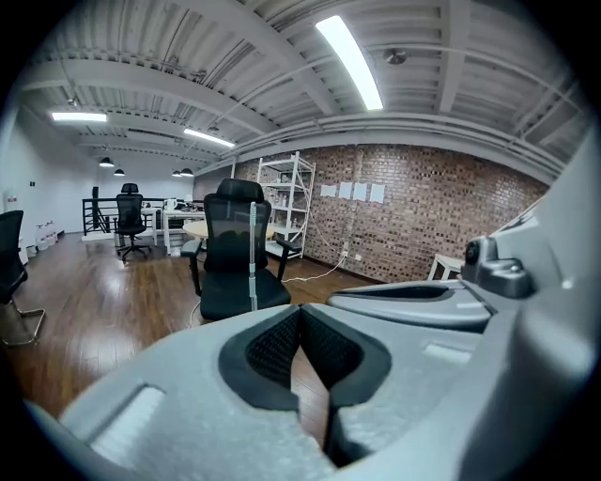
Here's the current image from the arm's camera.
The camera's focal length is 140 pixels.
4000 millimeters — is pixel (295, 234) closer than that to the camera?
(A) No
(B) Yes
(B)
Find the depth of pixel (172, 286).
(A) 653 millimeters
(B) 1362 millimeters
(B)
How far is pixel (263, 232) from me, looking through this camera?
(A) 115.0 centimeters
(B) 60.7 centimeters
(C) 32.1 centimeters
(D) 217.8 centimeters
(A)
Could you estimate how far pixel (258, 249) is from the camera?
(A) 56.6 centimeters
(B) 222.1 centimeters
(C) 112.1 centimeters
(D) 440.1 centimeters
(C)
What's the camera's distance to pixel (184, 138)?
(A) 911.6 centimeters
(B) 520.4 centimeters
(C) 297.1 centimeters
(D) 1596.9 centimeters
(C)
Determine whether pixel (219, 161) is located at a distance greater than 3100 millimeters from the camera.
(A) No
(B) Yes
(B)
